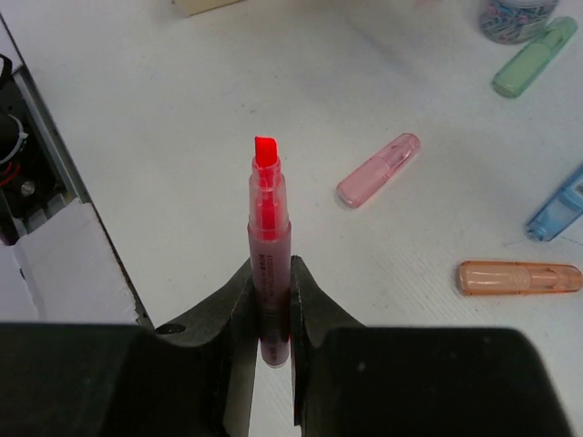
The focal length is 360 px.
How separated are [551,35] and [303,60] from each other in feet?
0.729

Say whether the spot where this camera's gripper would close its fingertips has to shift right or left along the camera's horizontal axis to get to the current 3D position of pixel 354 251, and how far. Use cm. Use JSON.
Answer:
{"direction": "right", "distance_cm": 6.2}

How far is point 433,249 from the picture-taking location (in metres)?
0.299

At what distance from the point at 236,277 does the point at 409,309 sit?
21.8 centimetres

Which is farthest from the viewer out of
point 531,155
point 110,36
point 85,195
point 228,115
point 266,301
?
point 110,36

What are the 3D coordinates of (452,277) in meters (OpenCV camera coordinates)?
(0.131, 0.044, 0.291)

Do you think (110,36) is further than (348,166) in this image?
Yes

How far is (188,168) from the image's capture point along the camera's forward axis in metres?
0.377

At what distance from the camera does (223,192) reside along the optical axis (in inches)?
14.16

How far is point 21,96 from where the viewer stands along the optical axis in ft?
1.515

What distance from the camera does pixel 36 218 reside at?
0.415 metres

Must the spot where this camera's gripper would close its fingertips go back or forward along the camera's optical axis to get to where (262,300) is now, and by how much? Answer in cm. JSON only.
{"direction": "back", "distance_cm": 3.9}

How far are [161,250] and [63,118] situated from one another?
0.232m

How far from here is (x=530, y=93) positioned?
309 millimetres

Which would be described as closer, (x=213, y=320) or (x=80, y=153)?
(x=213, y=320)

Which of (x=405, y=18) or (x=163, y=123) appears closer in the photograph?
(x=405, y=18)

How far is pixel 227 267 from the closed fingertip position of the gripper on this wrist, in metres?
0.201

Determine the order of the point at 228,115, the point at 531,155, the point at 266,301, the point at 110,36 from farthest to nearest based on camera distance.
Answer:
1. the point at 110,36
2. the point at 228,115
3. the point at 531,155
4. the point at 266,301

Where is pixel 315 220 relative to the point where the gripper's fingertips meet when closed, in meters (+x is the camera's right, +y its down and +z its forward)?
(0.028, -0.019, 0.180)

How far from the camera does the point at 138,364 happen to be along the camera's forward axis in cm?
3.5

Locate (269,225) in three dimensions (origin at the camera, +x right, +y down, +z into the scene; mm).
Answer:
(-6, 0, 88)

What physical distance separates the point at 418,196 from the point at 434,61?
135mm

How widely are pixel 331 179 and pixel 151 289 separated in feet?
0.680

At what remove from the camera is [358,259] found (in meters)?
0.312

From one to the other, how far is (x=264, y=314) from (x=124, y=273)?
304 millimetres

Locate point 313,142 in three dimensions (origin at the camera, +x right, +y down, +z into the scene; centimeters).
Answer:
(2.1, -7.9, 34.8)

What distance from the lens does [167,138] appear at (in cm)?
39.2
